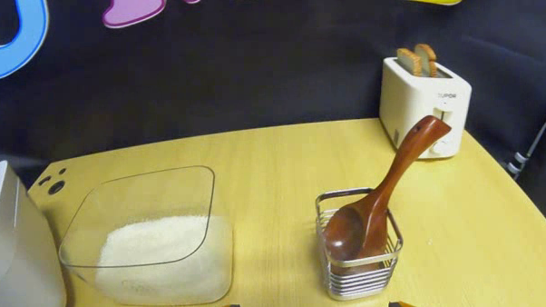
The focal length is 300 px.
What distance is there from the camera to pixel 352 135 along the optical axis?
0.608 m

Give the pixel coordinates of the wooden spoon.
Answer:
[385,188]

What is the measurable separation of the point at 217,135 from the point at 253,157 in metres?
0.142

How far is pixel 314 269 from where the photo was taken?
333mm

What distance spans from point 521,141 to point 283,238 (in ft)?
2.395

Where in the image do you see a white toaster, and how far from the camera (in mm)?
(424, 103), 437 mm

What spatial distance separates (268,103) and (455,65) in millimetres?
448

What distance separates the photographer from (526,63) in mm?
481

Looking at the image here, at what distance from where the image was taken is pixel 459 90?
422 millimetres

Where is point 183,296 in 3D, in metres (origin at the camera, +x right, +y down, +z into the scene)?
(-0.106, 0.178, 0.283)

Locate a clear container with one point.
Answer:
(148, 234)

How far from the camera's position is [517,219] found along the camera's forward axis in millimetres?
335

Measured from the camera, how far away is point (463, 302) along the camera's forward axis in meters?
0.247

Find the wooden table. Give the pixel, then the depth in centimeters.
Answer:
(285,153), 57.5 centimeters

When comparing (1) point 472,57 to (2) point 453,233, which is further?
(1) point 472,57

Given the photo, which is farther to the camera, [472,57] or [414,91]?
[472,57]

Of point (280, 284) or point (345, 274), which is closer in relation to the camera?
point (345, 274)

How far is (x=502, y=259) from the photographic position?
0.283 m

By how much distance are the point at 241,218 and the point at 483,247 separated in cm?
36.4

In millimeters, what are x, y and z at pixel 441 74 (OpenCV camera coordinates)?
(333, -195, 505)

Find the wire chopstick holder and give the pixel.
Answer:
(360, 252)

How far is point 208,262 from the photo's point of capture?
27.5cm
